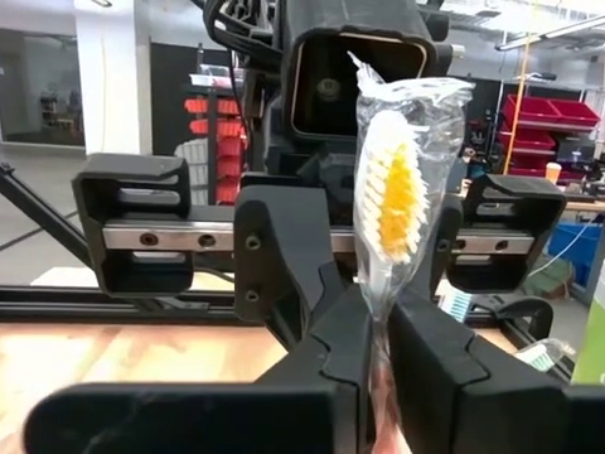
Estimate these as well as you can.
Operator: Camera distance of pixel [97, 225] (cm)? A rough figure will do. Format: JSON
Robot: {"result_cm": 15}
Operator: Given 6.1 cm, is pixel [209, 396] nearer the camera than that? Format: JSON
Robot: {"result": true}
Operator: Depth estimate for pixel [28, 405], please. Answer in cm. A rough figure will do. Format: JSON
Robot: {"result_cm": 41}
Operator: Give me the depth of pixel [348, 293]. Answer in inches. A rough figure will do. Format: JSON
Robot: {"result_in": 4}
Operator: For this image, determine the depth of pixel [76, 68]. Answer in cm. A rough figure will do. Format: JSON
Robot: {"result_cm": 500}
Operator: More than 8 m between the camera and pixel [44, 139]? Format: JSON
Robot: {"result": false}
